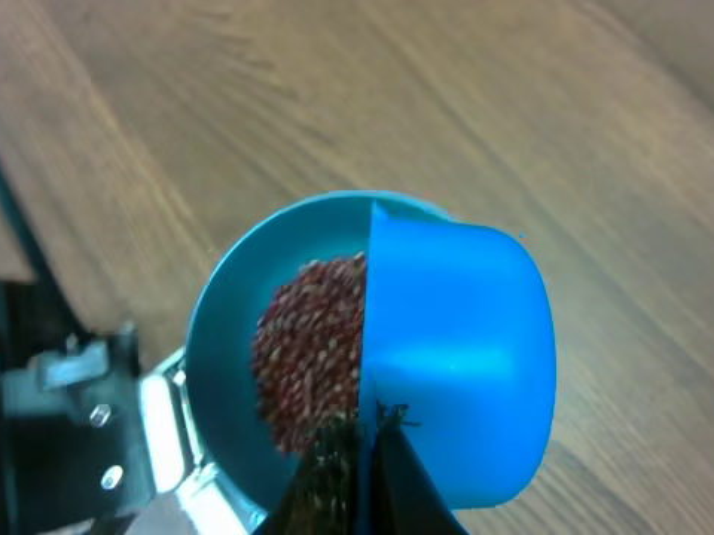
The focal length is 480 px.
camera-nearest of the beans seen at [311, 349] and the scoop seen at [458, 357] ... The scoop
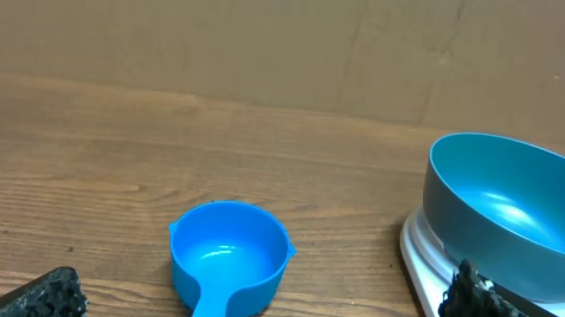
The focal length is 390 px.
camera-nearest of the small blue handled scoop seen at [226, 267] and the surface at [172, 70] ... The small blue handled scoop seen at [226, 267]
